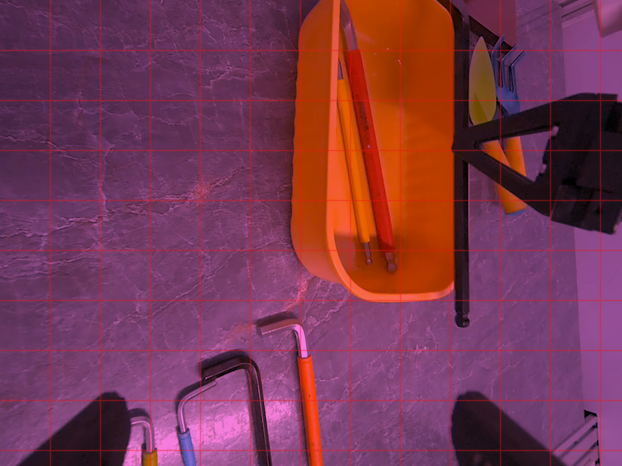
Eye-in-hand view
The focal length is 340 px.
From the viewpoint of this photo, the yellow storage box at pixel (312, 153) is 245 millimetres away.
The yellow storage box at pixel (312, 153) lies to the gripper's right.
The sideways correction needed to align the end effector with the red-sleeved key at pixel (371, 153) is 80 millimetres to the right.
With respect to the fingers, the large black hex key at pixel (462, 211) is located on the right.
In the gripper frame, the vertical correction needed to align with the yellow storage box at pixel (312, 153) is 15 millimetres up.
